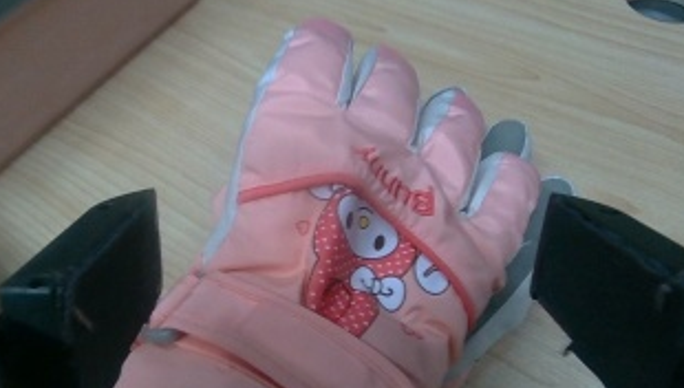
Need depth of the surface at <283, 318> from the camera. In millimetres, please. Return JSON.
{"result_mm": 120}
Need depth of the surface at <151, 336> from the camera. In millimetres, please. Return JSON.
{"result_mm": 116}
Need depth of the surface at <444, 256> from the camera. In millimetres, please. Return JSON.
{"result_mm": 147}
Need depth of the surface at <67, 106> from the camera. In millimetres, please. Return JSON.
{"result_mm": 285}
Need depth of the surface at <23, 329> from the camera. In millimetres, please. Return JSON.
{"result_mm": 59}
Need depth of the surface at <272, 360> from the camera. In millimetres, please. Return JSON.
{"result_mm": 112}
